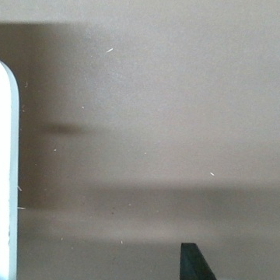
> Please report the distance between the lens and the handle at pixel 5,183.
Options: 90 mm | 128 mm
128 mm
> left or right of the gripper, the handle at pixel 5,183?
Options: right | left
left
